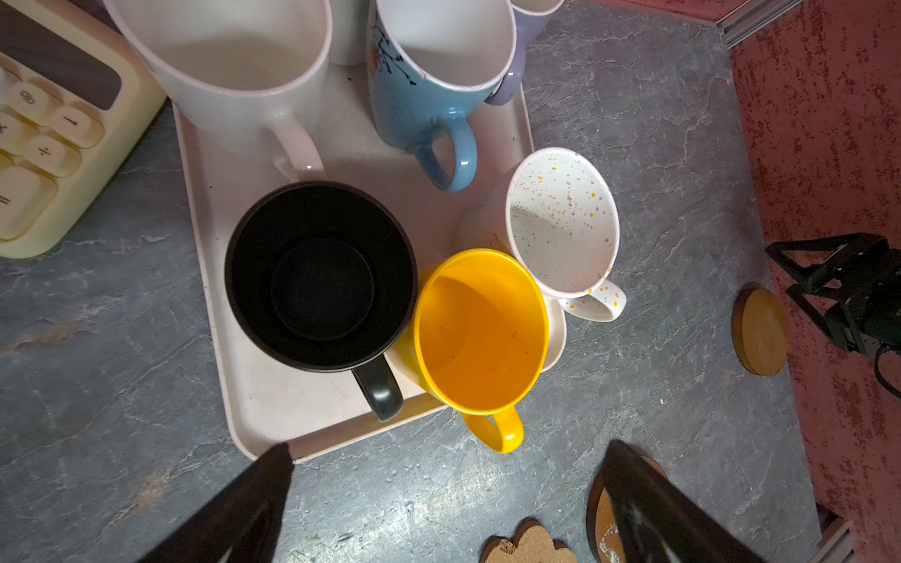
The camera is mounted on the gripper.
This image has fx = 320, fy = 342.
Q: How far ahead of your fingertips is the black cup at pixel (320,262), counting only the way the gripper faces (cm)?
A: 14.7
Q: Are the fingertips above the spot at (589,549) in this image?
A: yes
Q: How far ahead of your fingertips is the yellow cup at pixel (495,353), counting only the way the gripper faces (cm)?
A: 10.6
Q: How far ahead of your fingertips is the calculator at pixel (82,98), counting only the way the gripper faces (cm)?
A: 14.0
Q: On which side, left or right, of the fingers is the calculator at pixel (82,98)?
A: left
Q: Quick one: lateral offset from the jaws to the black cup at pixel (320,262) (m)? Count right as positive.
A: -0.088
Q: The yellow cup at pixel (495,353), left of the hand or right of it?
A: right
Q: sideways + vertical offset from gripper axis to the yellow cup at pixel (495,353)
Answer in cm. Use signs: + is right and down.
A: 3.4, 4.8
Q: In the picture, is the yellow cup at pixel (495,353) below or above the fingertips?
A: above
